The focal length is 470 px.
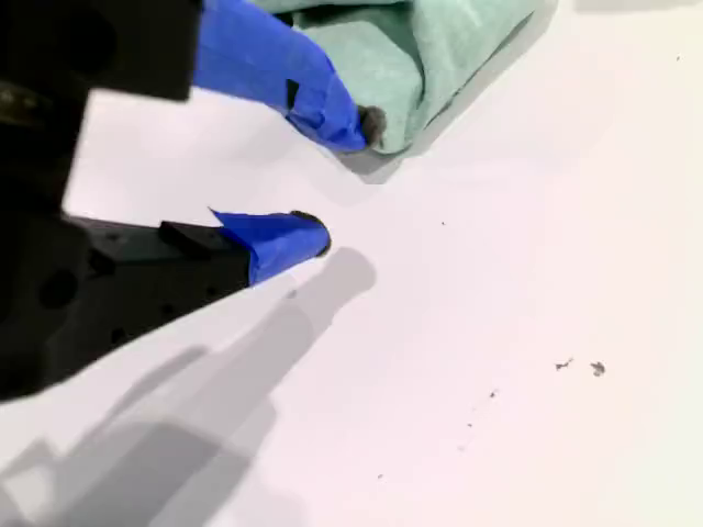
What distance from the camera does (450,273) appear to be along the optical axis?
14.0 centimetres

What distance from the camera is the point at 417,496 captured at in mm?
108

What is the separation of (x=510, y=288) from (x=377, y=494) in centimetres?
6.7

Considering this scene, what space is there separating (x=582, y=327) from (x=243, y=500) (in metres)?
0.10

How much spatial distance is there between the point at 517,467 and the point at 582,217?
0.249ft

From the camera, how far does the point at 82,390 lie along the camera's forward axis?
0.15 m

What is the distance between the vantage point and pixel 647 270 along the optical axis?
0.13 meters

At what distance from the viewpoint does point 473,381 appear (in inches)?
4.75

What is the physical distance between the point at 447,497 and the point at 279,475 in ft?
0.14

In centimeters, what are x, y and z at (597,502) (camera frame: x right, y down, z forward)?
(4.5, 5.5, 9.8)

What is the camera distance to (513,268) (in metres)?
0.14

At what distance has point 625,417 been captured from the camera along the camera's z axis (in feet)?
0.35

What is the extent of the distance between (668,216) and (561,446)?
0.07 metres

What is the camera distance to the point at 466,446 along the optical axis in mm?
112

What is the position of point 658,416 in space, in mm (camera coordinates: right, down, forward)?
(61, 39, 105)

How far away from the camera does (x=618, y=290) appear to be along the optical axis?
12.6 centimetres

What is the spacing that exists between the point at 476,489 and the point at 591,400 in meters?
0.03

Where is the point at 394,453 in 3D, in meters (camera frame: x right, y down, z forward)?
(0.005, 0.053, 0.115)
